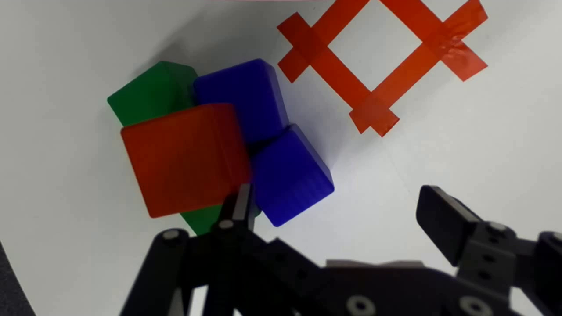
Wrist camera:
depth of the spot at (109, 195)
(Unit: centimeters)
Approx. 27.2 centimeters.

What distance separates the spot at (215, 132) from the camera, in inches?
Approx. 5.8 inches.

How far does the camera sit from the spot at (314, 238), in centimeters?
Approx. 25.7 centimeters.

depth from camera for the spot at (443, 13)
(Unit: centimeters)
Approx. 21.1 centimeters.

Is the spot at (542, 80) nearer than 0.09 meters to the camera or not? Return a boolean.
False

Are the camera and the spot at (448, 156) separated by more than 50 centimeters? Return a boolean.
False

